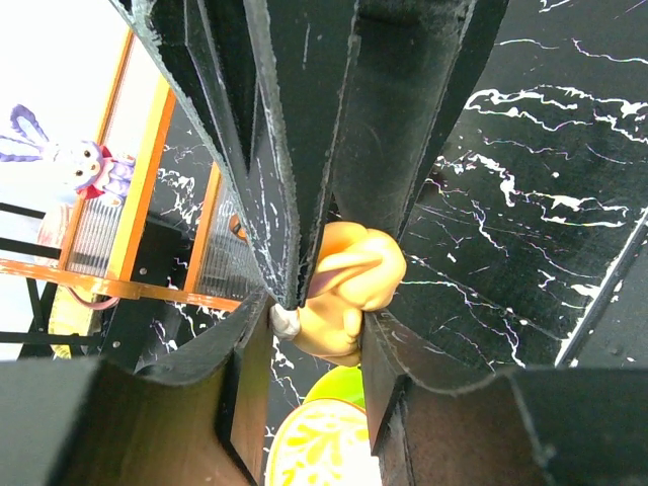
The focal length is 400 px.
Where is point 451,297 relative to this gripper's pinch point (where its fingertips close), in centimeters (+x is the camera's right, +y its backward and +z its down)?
(9.1, -13.1, 1.7)

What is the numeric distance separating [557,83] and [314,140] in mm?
265

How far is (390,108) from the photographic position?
106mm

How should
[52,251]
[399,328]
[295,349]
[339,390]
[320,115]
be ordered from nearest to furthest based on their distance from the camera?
[320,115] < [399,328] < [339,390] < [295,349] < [52,251]

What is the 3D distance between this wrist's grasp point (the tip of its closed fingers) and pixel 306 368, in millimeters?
219

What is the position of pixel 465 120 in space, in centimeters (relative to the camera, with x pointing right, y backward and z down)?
(10.9, -30.6, -9.8)

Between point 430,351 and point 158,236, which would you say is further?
point 158,236

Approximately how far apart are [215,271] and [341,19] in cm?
42.4

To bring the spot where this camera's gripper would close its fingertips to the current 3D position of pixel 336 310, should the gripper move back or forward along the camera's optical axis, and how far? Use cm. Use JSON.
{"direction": "back", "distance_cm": 2.8}

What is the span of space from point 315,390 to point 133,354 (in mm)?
303

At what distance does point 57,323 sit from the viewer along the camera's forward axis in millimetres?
600

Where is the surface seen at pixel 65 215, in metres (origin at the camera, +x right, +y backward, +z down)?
(-0.306, -0.459, -0.037)

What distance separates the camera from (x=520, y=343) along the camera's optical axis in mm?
244

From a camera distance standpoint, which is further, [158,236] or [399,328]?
[158,236]

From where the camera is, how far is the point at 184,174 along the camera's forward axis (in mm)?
581

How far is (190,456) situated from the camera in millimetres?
64

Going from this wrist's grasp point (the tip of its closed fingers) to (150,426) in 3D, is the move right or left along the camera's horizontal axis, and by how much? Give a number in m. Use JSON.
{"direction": "left", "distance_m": 0.021}

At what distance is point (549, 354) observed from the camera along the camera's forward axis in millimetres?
233

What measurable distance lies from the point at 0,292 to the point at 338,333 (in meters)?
0.760

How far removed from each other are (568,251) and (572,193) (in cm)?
3.7

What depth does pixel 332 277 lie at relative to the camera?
0.108 metres

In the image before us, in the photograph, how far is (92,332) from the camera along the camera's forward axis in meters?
0.558

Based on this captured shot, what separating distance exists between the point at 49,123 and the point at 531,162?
27.18 inches

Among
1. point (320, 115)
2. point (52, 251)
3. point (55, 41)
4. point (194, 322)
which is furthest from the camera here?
point (55, 41)

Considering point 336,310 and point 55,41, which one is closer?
point 336,310

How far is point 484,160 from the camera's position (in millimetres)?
288

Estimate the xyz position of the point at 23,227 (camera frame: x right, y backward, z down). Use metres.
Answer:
(-0.489, -0.632, -0.032)
